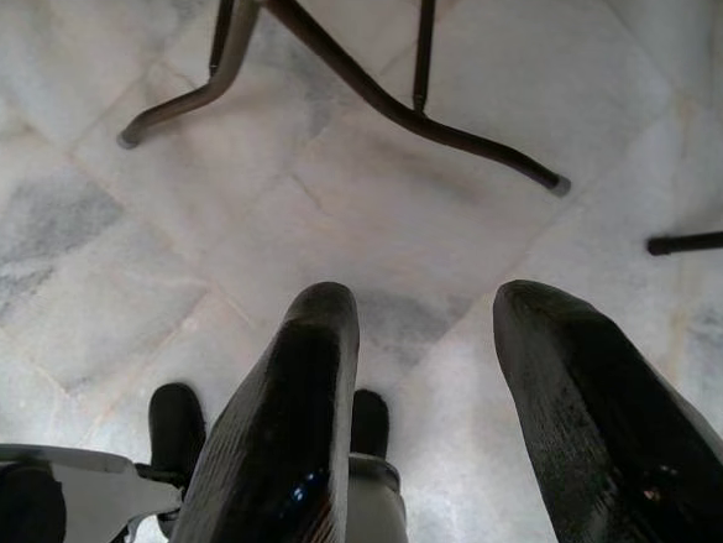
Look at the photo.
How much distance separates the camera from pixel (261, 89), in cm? Depth: 72.9 centimeters.
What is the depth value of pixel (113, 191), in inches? 28.8 inches from the camera.
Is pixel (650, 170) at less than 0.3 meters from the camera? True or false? False
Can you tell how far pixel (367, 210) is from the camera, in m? That's 0.685 meters.
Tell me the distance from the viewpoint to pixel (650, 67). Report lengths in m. I'd say 0.696 meters.
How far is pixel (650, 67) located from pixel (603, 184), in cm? I get 19.6 centimeters.
